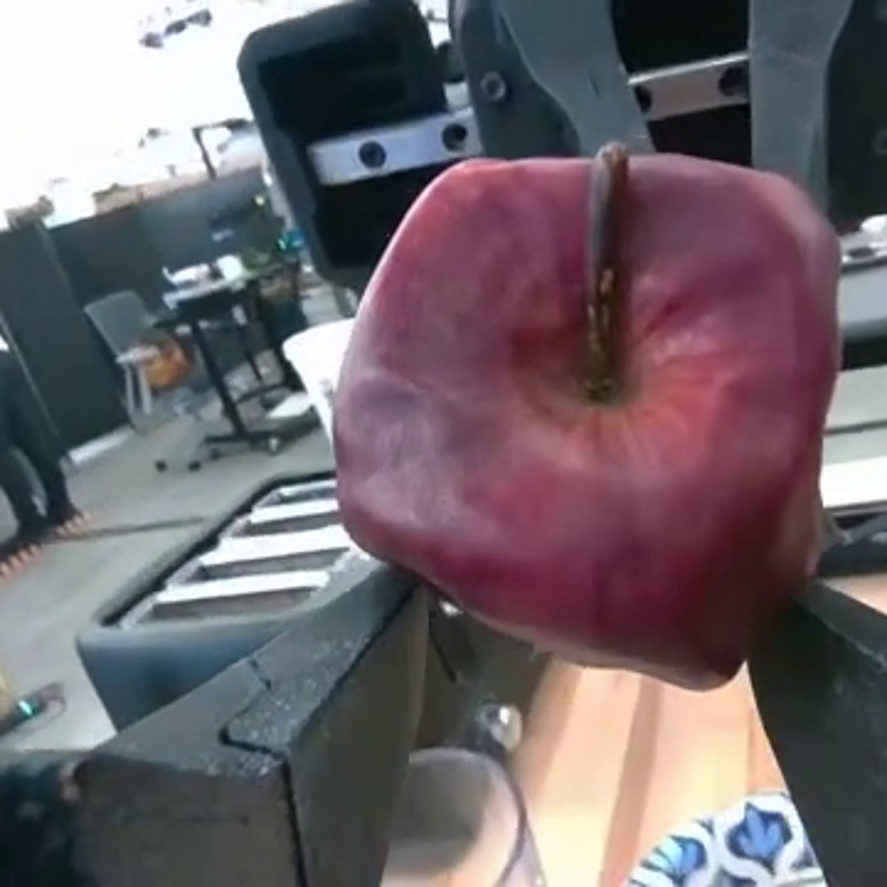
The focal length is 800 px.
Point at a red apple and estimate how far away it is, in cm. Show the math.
Pixel: (580, 405)
Edge pixels: (339, 384), (822, 437)
Size in pixels = √((822 - 339)² + (437 - 384)²) = 486 px
Physical size ≈ 5.4 cm
Depth = focal length · physical size / size in pixels = 800 · 5.4 / 486 = 8.9 cm
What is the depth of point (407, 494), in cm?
9.0
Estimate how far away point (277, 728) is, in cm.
6.1
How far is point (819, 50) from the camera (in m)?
0.131
